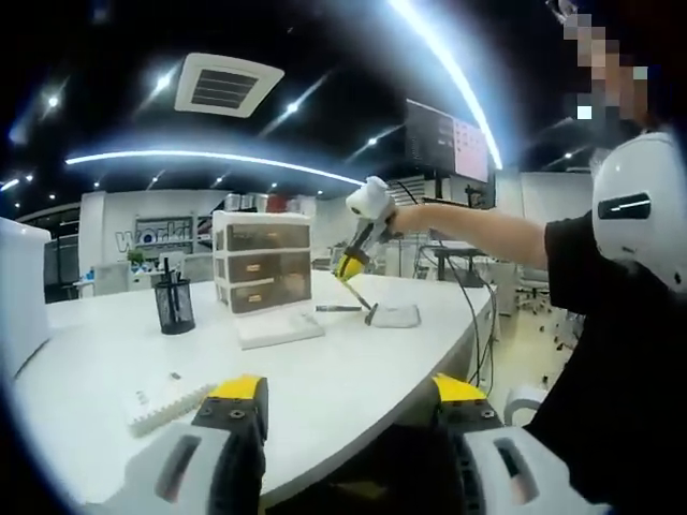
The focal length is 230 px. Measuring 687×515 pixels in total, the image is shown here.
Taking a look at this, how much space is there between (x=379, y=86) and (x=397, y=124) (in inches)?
39.32

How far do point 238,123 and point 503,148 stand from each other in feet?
14.96

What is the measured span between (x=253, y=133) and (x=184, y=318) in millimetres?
3530

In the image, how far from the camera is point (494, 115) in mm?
2174

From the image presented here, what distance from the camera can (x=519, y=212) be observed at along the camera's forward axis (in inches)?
144.22

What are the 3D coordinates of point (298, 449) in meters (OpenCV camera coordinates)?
(-0.037, 0.133, 0.129)

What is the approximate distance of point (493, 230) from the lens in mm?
349

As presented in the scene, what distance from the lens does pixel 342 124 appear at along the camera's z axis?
9.614 feet

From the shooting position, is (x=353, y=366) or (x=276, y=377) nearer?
(x=276, y=377)

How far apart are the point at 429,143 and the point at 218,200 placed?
5391 mm

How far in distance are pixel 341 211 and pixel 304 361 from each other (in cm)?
581.2

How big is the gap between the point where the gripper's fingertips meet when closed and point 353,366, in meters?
0.15

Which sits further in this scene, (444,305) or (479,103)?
(479,103)

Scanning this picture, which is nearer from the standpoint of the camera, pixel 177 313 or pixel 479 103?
pixel 177 313

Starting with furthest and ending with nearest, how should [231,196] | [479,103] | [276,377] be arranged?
[231,196] > [479,103] > [276,377]

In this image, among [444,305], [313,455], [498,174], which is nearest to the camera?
[313,455]

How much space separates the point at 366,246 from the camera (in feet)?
1.35

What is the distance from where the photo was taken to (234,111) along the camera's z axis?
1765mm

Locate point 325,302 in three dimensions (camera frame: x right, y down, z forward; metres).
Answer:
(-0.060, 0.080, 0.596)

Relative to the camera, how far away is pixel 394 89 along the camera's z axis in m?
2.06

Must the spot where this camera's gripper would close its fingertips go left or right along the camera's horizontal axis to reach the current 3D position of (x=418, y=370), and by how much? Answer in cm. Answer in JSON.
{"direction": "right", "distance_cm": 8.5}

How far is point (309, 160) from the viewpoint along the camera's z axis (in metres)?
4.12

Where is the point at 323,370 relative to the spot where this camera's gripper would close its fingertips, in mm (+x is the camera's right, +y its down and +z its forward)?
(-27, 68, 129)

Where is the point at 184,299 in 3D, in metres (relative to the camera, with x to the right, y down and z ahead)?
(-0.314, 0.054, 0.348)

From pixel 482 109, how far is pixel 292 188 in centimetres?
494.1

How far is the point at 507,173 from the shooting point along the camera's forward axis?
3.70 metres

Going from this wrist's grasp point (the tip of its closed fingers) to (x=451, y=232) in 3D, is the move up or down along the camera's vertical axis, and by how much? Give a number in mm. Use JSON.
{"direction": "up", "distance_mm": 128}
